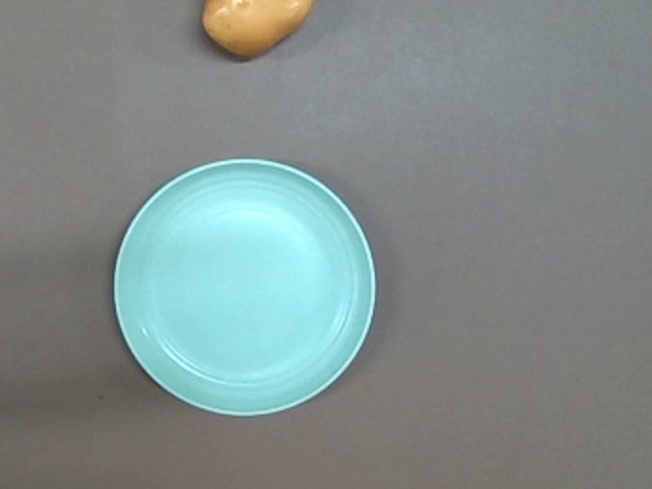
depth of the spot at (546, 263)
60.0 cm
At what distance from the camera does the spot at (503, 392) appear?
60.9 cm
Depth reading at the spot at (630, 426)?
62.5 cm
